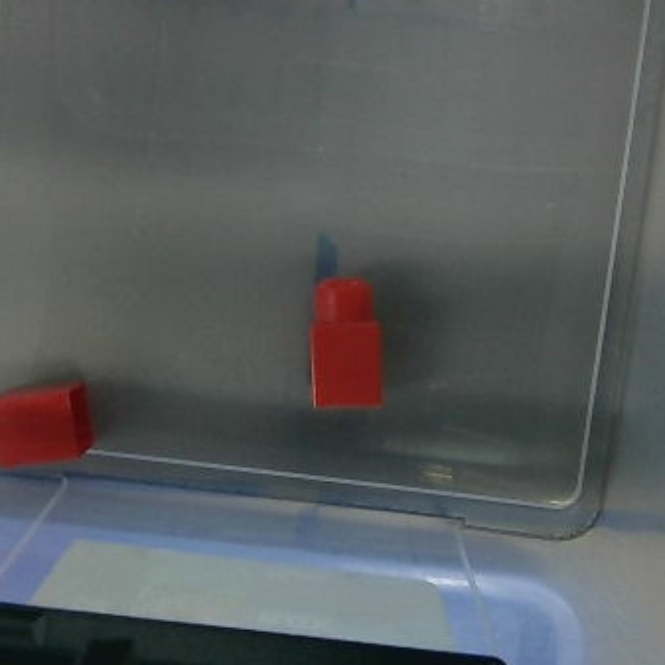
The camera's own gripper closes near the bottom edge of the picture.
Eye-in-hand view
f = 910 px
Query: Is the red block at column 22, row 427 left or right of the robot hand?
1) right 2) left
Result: 2
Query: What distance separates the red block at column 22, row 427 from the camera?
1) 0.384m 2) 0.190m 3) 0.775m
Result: 1
